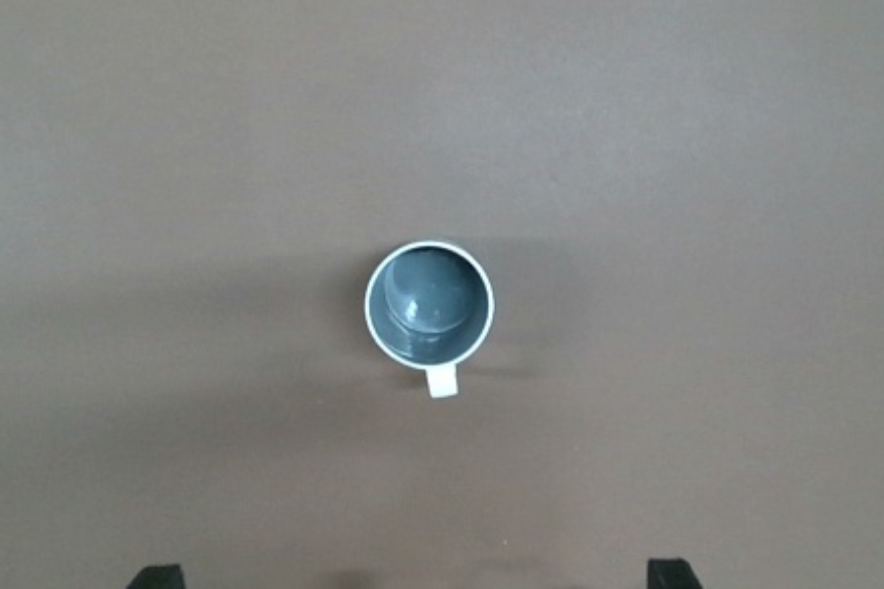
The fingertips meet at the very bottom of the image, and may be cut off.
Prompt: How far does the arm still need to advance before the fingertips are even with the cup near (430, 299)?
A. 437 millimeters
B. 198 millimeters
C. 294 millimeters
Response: A. 437 millimeters

